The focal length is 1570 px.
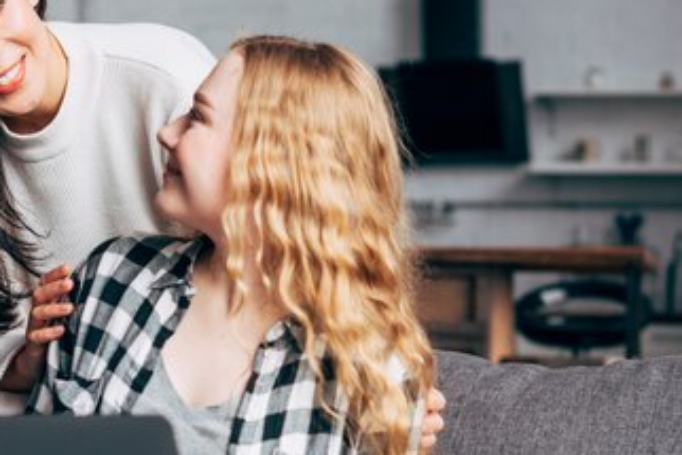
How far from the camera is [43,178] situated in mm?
2045

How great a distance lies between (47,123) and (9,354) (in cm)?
34

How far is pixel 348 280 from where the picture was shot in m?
1.56

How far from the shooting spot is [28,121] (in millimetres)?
2059

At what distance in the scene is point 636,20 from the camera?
7.92 meters

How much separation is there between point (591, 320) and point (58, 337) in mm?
4596

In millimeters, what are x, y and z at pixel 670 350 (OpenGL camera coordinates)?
(1534, -571, -7256)

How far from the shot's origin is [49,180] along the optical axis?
204 centimetres

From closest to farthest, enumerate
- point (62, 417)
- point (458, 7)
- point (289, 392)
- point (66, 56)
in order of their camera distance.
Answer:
1. point (62, 417)
2. point (289, 392)
3. point (66, 56)
4. point (458, 7)

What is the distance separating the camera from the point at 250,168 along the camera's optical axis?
1557 millimetres

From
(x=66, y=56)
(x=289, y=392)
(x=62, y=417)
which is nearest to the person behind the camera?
(x=62, y=417)

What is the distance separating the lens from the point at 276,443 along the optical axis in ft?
4.93

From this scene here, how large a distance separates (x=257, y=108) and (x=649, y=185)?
6.48 m

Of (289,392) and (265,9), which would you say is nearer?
(289,392)

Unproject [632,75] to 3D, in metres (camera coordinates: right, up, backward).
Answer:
(1.46, 0.77, -7.90)

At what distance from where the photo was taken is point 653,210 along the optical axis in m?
7.84

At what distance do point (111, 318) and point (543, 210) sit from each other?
6.53 m

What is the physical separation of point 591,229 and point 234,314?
6472 millimetres

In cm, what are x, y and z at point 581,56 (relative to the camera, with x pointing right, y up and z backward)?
(122, 87, -797)

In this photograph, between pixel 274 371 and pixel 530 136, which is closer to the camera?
pixel 274 371

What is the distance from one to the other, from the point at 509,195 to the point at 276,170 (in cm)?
661

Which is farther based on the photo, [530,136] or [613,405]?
[530,136]

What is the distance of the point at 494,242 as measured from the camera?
8179 mm
